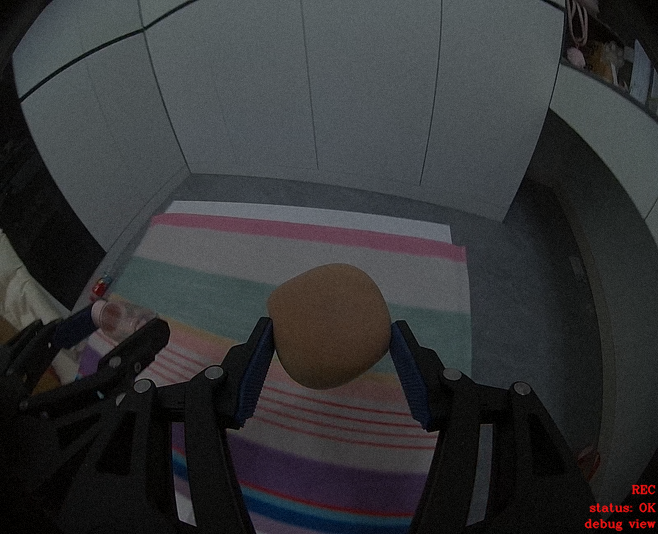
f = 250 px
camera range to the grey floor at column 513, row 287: 0.783 meters
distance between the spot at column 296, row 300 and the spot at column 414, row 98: 0.910 meters
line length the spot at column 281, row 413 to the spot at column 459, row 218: 1.067 meters
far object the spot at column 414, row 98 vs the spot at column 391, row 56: the spot at column 414, row 98
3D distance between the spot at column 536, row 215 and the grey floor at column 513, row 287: 0.583 meters
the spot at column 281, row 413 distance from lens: 0.225 meters
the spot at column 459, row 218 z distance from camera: 1.014 meters
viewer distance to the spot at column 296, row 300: 0.115 meters
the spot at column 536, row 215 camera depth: 1.013 meters
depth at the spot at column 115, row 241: 0.973 meters
